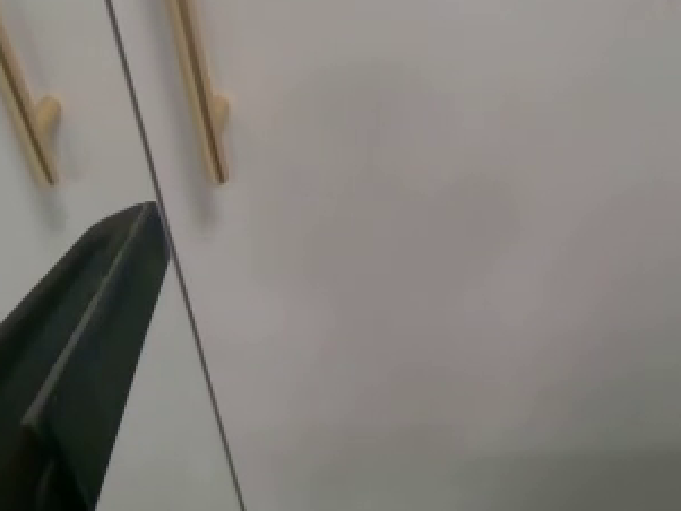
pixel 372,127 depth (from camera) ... 32.7 cm
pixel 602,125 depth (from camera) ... 32.0 cm
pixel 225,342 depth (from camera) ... 42.5 cm
